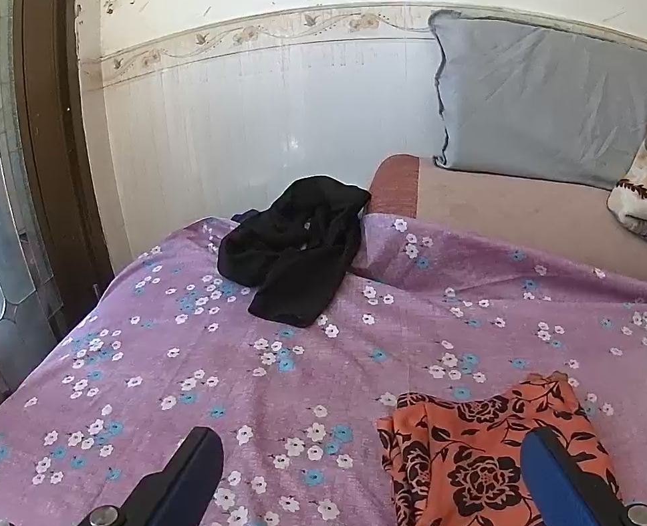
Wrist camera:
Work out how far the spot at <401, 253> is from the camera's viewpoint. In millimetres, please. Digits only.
742
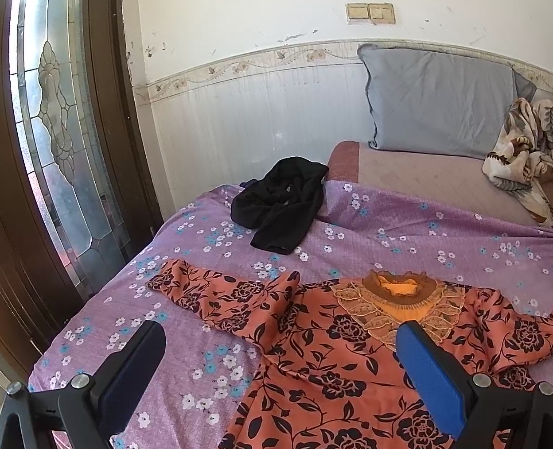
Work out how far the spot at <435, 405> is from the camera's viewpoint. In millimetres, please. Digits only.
64
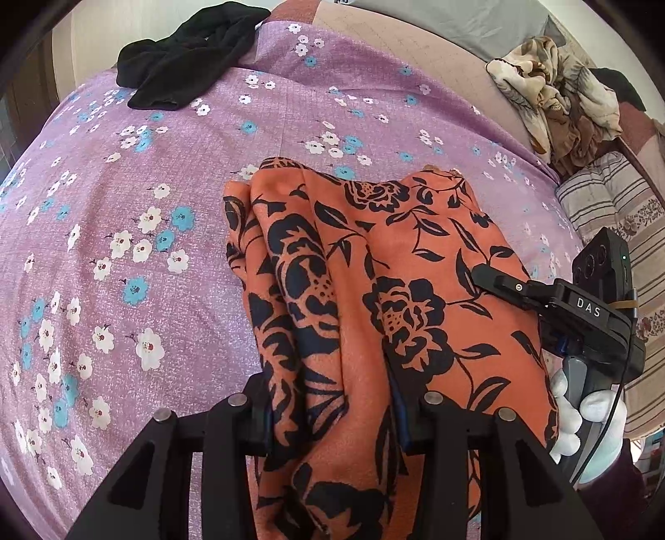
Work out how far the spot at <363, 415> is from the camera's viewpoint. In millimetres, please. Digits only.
77
